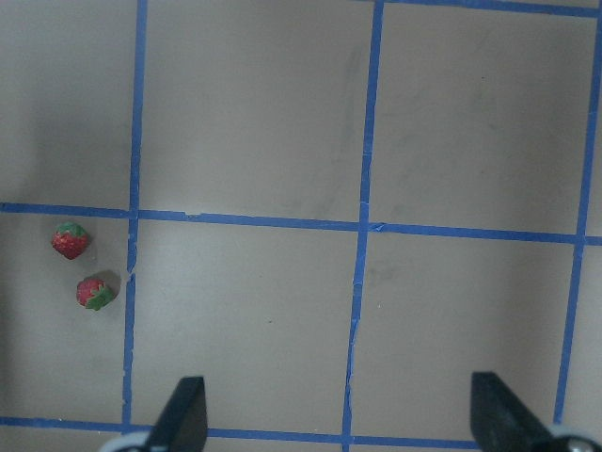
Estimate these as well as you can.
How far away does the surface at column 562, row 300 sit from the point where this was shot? 18.2 in
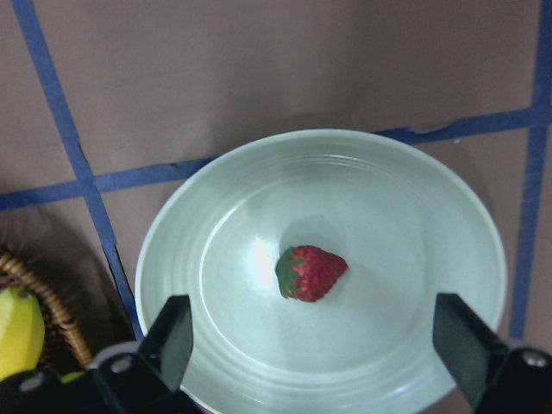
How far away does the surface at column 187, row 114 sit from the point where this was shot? 7.8 in
